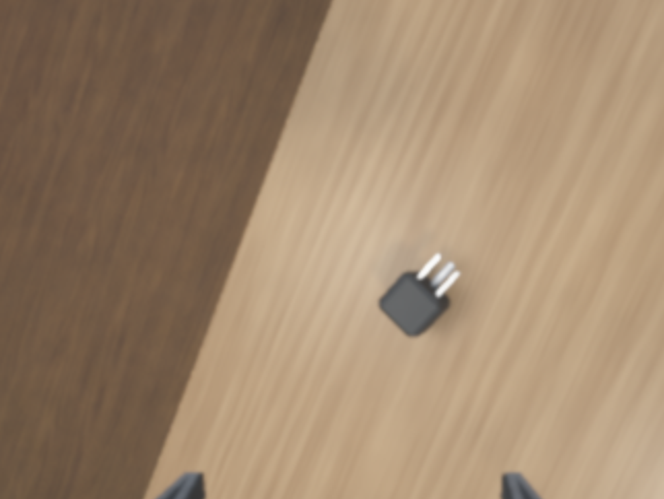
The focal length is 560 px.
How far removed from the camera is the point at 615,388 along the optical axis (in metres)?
0.27

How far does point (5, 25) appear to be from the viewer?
1.63m

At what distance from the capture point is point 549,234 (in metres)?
0.28

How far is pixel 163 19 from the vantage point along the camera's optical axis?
144.6 centimetres

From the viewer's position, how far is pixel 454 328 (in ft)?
0.98

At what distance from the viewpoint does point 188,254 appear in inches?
55.58

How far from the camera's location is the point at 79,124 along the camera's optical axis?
60.49 inches

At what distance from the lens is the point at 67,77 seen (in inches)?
61.12

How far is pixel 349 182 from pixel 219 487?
7.94 inches

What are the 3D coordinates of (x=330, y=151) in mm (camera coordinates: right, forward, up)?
(1, 328, 56)

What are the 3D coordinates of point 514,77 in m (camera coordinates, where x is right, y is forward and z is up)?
(0.097, 0.289, 0.091)
